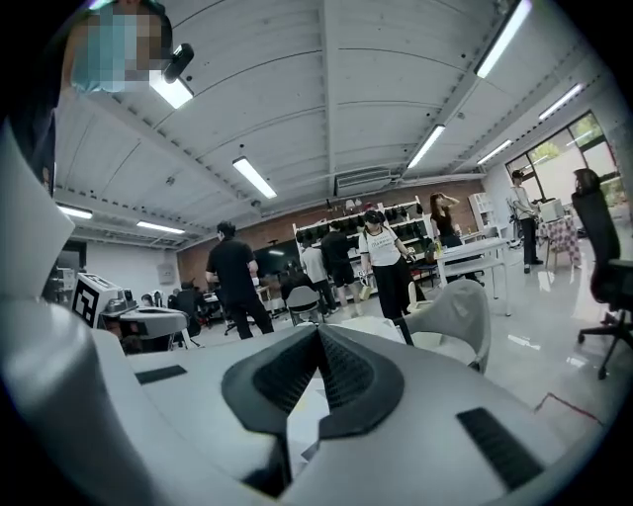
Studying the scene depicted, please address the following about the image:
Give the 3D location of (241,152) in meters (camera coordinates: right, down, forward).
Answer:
(-1.174, -1.534, 1.916)

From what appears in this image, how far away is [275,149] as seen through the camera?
2.088 metres

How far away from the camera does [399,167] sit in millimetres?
3281

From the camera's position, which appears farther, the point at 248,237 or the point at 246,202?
the point at 248,237

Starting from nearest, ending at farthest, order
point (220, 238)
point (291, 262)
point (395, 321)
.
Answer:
1. point (395, 321)
2. point (220, 238)
3. point (291, 262)

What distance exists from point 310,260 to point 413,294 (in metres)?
1.849

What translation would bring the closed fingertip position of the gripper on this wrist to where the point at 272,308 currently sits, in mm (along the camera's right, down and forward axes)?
(-1210, 1471, 3666)

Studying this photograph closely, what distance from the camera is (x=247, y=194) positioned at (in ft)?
10.346

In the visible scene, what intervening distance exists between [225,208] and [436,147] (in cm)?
508.8

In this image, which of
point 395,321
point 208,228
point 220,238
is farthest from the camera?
point 208,228

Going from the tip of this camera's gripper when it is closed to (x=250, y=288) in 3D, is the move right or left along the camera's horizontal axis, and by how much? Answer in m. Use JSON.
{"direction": "left", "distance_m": 0.687}

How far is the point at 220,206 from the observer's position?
10.590 feet

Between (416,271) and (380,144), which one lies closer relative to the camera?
(380,144)

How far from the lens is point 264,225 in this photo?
4049 millimetres

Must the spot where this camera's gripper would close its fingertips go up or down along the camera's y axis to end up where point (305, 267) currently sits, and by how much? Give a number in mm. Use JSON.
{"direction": "down", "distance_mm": 245}

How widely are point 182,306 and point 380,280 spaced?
113.39 inches

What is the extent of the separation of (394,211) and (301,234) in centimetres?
215.7

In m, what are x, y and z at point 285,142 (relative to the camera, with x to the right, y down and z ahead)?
(-0.508, -1.700, 2.000)

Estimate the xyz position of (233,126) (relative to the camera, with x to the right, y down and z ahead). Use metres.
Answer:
(-1.075, -1.601, 1.432)

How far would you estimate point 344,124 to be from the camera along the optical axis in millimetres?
1835

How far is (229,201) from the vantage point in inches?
125.26

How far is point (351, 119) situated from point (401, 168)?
2.297 metres

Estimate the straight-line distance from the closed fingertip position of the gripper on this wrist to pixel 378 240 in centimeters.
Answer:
179.2

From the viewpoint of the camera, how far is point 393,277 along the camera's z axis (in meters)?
1.654

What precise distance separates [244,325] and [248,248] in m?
0.821

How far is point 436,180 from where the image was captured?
3397 millimetres

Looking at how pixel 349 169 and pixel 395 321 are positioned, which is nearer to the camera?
pixel 395 321
